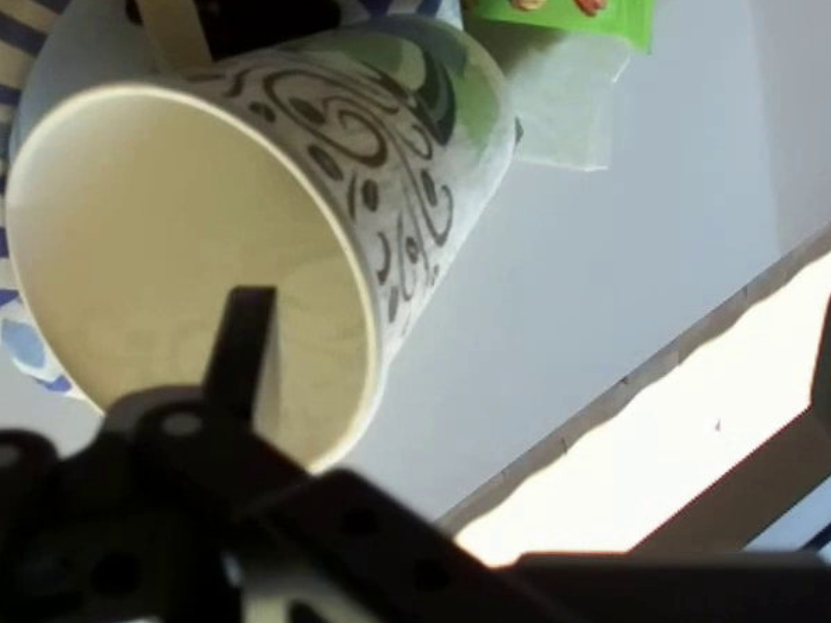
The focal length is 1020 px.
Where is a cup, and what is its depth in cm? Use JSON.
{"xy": [254, 141], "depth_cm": 18.9}
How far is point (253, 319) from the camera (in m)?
0.144
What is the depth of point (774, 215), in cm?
57.0
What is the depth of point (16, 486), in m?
0.102
